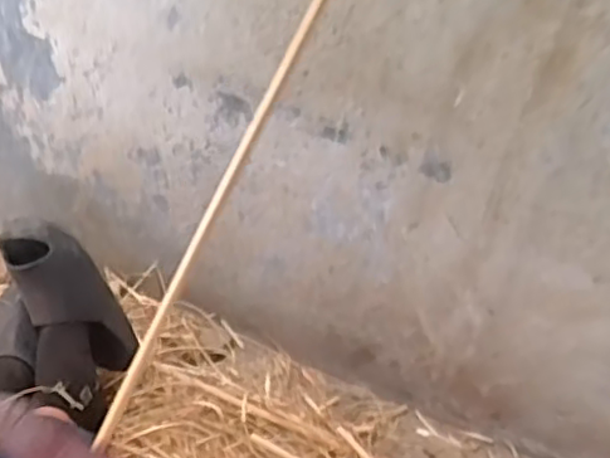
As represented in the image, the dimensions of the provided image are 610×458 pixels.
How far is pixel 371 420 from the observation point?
1.12 metres

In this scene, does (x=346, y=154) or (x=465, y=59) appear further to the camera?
(x=346, y=154)

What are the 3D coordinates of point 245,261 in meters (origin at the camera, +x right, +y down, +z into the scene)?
(-0.091, 0.051, 1.168)

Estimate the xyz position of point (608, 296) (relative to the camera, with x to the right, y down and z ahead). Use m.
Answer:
(0.364, 0.085, 0.976)

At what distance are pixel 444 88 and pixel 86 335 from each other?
541 millimetres

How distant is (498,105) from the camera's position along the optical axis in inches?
36.65

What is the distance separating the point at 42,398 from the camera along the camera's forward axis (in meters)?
0.87

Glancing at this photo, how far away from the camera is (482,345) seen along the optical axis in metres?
1.08

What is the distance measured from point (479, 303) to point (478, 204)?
14.5 cm

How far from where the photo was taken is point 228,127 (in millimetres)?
1064

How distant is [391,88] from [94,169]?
1.608 ft

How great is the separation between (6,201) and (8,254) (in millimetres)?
374

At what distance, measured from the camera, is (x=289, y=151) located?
1051mm

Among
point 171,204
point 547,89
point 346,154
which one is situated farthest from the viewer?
point 171,204

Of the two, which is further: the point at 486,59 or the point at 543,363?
the point at 543,363

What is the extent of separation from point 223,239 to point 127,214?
0.542ft

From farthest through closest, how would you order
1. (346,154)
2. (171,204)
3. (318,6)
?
1. (171,204)
2. (346,154)
3. (318,6)

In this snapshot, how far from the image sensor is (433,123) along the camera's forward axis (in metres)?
0.97

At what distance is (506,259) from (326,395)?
35.0 cm

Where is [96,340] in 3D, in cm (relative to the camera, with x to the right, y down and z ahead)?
(-28.0, 14.9, 100.3)

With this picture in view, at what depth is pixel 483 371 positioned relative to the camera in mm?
1106

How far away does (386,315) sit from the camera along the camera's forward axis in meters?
1.13
